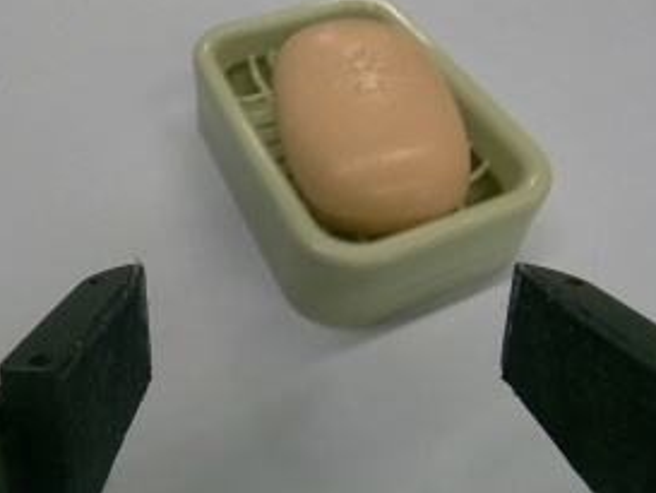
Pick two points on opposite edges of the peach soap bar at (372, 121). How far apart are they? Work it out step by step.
Real size ≈ 5.8 cm
Edges: (286, 150), (453, 95)
Size in pixels = √((453 - 286)² + (150 - 95)²) = 176 px
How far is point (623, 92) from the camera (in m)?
0.224
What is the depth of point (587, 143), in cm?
20.7
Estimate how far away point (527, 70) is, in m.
0.233
